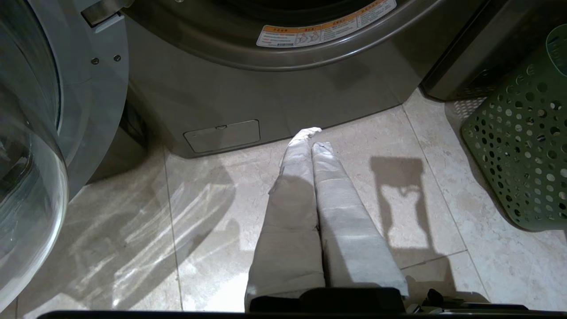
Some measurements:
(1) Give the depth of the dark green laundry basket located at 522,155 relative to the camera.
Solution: 0.631 m.
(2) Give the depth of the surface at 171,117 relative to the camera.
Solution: 0.543 m.
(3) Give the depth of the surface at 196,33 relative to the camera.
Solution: 0.407 m.
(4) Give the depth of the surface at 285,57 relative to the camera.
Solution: 0.500 m.
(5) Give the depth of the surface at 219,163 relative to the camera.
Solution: 0.758 m.
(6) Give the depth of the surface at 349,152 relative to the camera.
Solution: 0.786 m.
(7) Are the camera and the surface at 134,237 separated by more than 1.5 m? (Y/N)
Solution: N.
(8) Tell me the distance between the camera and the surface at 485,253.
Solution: 0.695 m.
